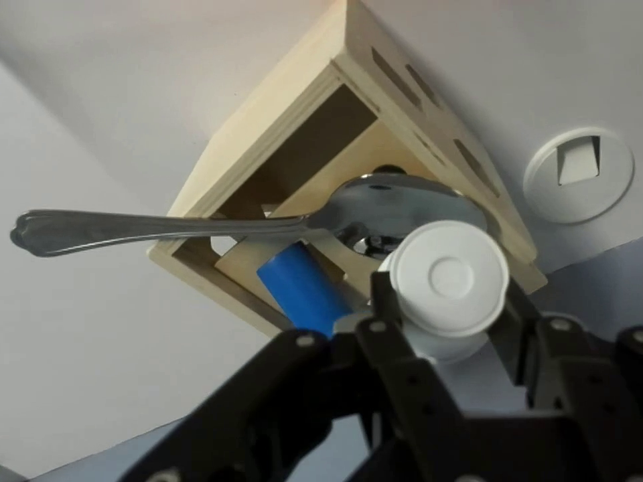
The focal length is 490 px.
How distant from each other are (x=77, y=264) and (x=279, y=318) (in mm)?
254

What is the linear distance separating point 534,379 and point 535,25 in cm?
26.2

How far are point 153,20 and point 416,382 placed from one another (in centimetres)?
30.5

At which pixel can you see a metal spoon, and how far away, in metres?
(252, 227), 0.232 metres

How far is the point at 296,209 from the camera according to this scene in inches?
9.49

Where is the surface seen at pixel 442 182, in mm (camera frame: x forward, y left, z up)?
(219, -55, 27)

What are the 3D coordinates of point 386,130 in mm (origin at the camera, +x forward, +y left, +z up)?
(214, -29, 49)

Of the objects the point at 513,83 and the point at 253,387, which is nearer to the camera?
the point at 253,387

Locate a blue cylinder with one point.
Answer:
(303, 288)

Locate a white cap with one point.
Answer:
(449, 277)

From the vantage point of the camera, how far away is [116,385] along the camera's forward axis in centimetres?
54.4

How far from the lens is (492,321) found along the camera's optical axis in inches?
5.81

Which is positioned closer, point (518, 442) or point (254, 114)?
point (518, 442)

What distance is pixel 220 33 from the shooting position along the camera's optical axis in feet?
1.05

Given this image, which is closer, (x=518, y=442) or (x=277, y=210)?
(x=518, y=442)

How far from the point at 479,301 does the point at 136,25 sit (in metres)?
0.28

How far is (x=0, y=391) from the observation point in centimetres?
55.8

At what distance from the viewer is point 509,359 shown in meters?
0.14

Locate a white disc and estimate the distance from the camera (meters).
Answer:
(576, 202), 0.375 meters

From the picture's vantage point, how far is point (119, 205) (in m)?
0.41

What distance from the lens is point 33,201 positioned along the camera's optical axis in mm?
406
